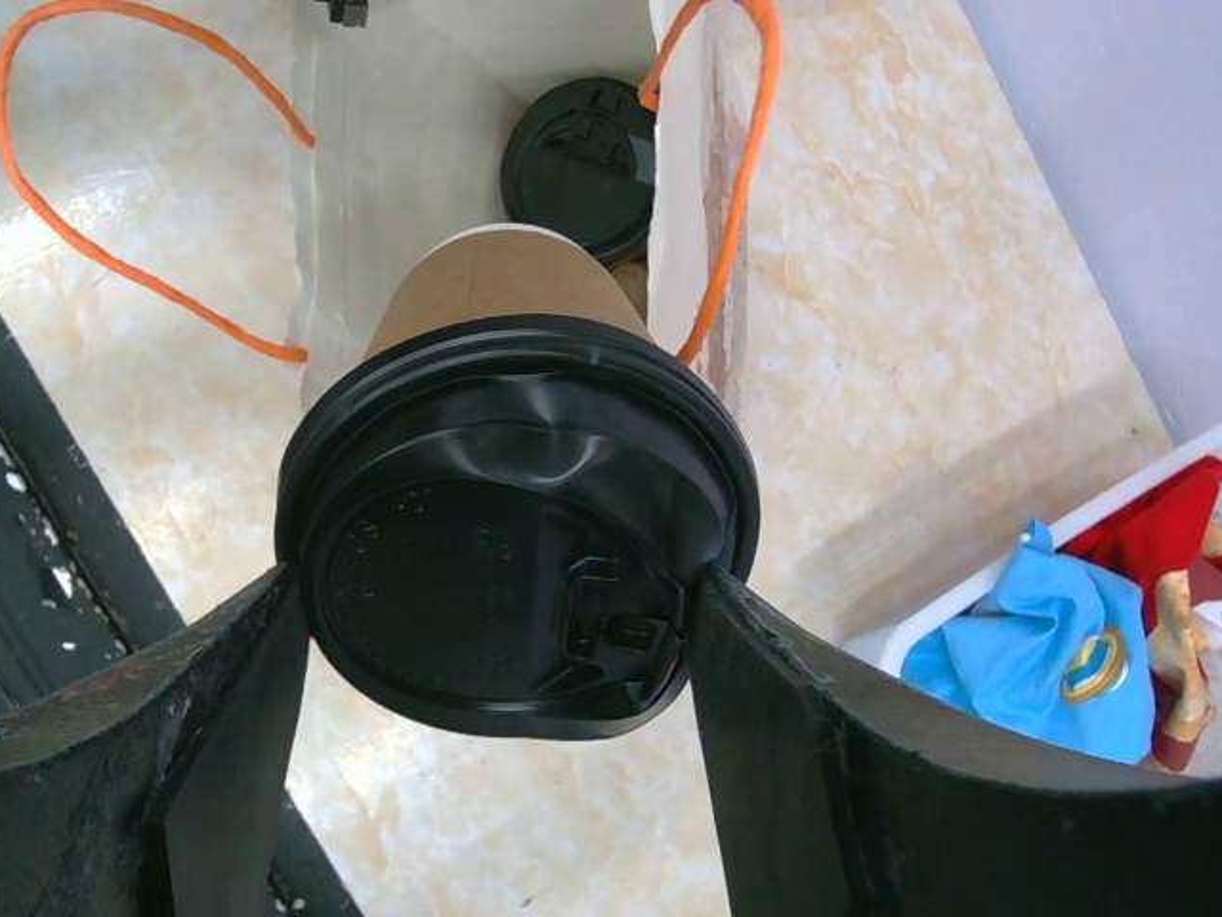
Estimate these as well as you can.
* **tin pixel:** tin not visible
